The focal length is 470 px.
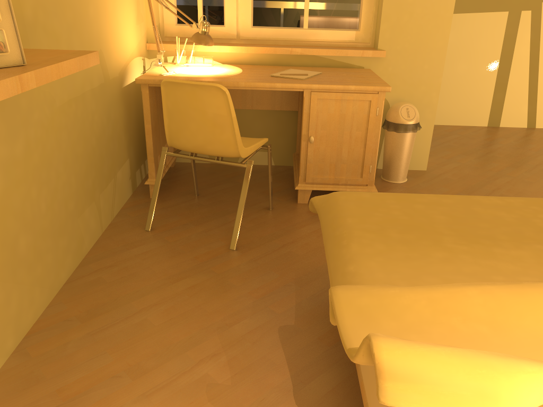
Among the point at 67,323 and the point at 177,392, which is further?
the point at 67,323

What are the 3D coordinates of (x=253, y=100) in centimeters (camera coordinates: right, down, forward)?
(-12, -71, 322)

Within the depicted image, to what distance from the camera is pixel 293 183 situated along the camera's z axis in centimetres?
317

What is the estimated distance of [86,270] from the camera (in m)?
2.11

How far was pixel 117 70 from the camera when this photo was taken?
259 centimetres

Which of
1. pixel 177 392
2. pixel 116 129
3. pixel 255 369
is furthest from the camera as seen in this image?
pixel 116 129

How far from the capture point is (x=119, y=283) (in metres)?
2.03

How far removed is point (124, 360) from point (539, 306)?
1.28m

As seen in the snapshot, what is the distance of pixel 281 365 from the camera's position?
1.61 metres

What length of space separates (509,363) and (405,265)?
52cm

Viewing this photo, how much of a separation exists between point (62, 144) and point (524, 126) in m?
4.45

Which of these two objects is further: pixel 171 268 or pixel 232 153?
pixel 232 153

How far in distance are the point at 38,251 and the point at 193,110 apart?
928 millimetres

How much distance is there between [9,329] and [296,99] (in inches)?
88.3

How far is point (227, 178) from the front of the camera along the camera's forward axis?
3.21m

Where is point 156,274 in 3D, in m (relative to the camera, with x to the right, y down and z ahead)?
(-0.51, 0.32, 2.10)

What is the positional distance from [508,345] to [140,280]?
1.48 m

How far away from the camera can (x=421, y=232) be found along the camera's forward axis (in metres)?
1.61

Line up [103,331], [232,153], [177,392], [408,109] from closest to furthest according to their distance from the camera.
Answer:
[177,392]
[103,331]
[232,153]
[408,109]

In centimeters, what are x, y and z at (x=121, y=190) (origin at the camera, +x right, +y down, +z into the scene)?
(-87, -8, 272)

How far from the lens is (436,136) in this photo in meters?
4.33

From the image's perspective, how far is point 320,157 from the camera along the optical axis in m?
2.74

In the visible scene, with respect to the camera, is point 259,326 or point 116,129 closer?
point 259,326
